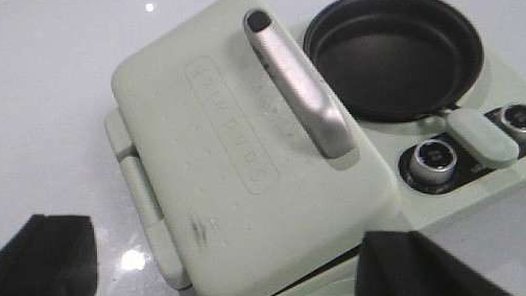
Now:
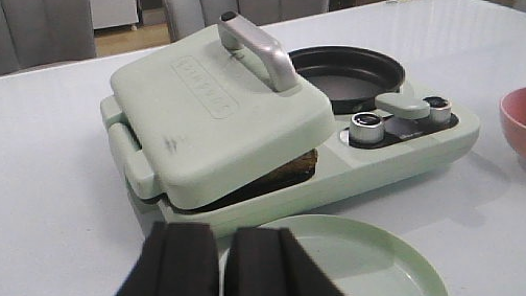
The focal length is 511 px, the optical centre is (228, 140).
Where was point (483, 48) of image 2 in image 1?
out of view
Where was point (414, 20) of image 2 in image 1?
out of view
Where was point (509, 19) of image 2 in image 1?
out of view
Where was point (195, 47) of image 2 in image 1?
[214, 40]
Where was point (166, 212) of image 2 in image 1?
out of view
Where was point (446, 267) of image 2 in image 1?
out of view
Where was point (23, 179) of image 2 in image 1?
[29, 190]
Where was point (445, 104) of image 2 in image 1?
out of view
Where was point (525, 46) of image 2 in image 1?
out of view
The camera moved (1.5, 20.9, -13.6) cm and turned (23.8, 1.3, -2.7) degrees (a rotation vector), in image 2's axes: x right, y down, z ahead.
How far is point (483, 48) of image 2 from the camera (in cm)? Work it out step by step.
Same point in image 1: out of view, so can't triangulate
Depth ≈ 86.4 cm
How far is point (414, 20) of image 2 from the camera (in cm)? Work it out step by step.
Same point in image 1: out of view, so can't triangulate
Depth ≈ 100.6 cm
